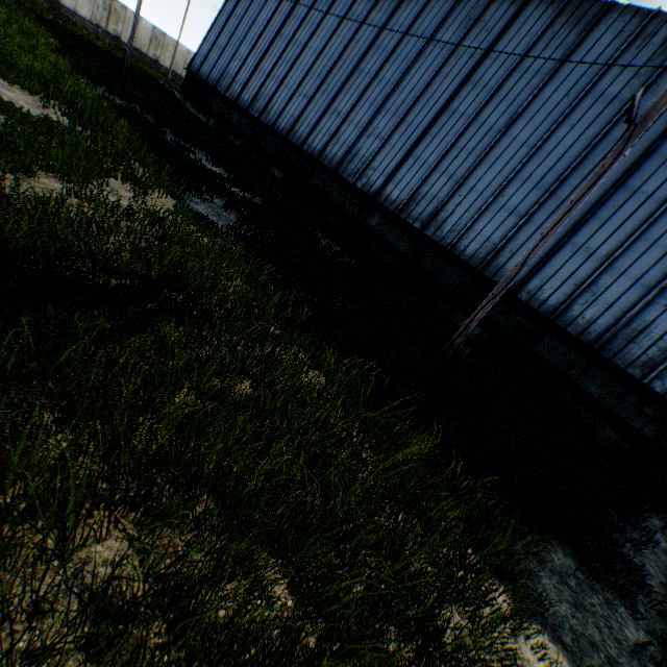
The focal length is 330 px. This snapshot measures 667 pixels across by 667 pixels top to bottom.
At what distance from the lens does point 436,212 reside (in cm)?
1328

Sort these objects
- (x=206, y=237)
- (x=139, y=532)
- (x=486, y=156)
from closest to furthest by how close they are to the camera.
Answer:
(x=139, y=532) → (x=206, y=237) → (x=486, y=156)

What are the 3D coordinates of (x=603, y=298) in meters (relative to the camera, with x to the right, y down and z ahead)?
(8.39, -1.08, 10.34)

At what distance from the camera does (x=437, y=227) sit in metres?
13.3

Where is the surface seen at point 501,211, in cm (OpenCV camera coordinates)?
(615, -448, 1220)

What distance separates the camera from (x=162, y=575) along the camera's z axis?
205 centimetres

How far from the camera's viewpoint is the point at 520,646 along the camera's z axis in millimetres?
3258

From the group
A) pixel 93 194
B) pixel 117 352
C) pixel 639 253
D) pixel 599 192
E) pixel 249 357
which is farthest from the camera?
pixel 599 192

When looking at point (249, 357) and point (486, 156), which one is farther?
point (486, 156)

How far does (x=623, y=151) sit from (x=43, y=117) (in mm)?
12456

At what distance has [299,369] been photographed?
4480mm

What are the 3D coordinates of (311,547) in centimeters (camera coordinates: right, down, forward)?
(-18, 172, 268)

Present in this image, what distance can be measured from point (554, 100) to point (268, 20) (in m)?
18.1

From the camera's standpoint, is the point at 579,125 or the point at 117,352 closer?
the point at 117,352

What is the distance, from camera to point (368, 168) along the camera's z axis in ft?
50.2

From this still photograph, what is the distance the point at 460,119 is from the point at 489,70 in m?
2.07

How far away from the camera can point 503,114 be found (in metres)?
12.7

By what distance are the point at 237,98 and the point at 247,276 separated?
66.3ft

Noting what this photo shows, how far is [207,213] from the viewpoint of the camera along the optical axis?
8.62 metres

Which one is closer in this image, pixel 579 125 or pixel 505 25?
pixel 579 125

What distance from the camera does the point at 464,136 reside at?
43.7ft

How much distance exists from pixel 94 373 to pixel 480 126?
15.4m

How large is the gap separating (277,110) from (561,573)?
2225cm
